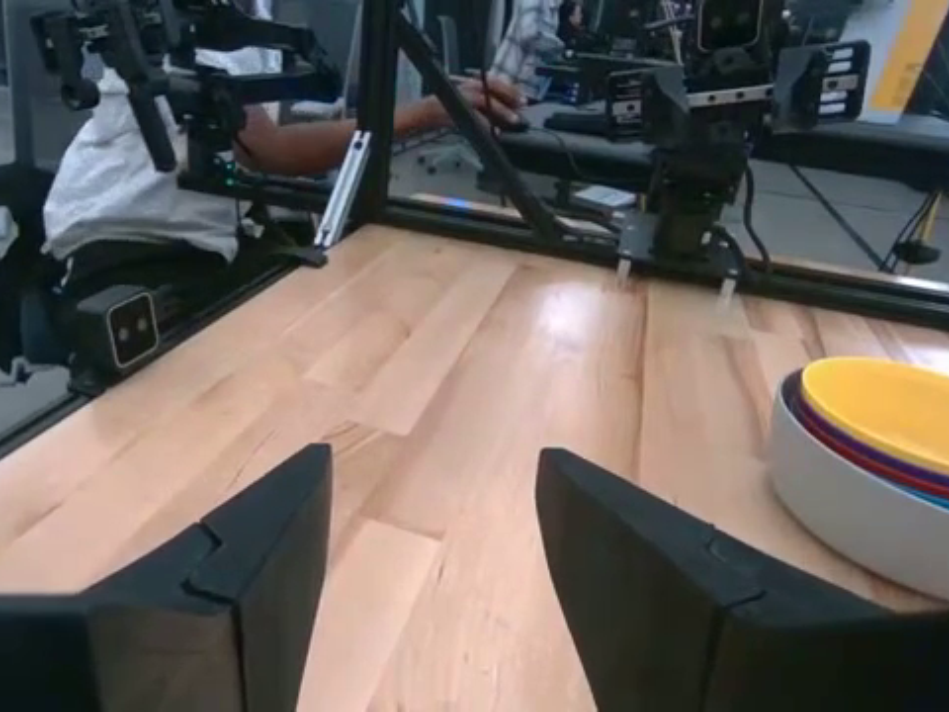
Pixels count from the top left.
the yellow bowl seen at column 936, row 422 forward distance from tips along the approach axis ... 231 millimeters
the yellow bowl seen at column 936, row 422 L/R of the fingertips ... right
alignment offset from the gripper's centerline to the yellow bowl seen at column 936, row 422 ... right by 300 millimeters, then down by 105 millimeters
